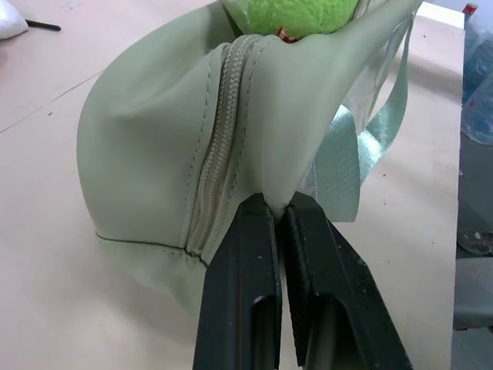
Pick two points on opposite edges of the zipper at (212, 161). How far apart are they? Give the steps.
True size ≈ 8.4 cm
Edge pixels: (190, 252), (244, 35)
Size in the image = √((244 − 190)² + (252 − 35)²) = 224 px
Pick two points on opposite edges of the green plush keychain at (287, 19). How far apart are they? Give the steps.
True size ≈ 4.1 cm
Edge pixels: (233, 19), (350, 19)
Size in the image = 350 − 233 = 117 px
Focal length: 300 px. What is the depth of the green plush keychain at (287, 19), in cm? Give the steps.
Distance from the camera = focal length × true size / size in the image = 300 × 4.1 / 117 = 10.5 cm
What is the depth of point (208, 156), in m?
0.10
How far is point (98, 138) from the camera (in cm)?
10.8
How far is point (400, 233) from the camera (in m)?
0.24
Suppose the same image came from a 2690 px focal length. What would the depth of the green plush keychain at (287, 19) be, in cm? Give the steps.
Distance from the camera = focal length × true size / size in the image = 2690 × 4.1 / 117 = 94.3 cm
